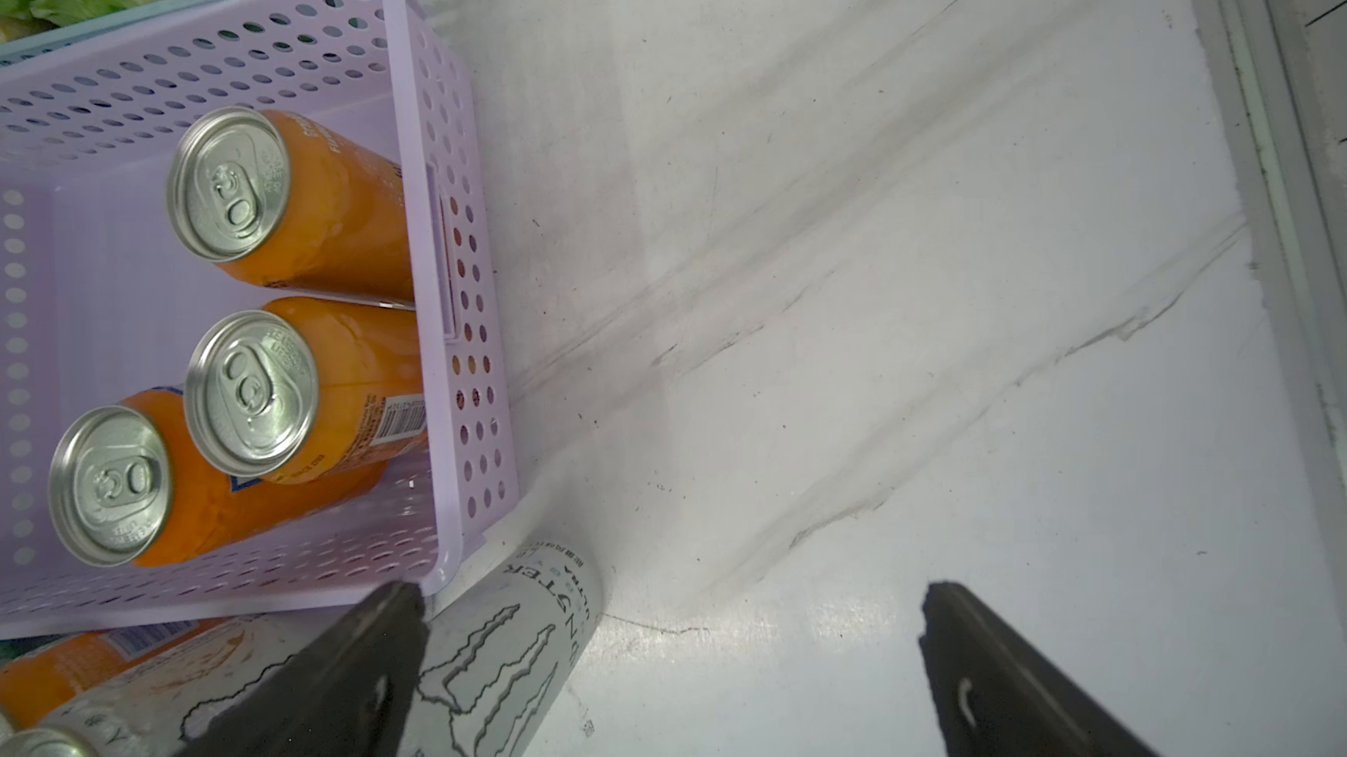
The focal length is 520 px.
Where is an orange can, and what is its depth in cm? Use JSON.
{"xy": [303, 403], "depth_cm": 17.8}
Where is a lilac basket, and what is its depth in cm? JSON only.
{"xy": [87, 303], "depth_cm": 34.1}
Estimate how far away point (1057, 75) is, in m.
0.249
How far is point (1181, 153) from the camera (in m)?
0.238
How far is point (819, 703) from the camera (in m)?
0.250
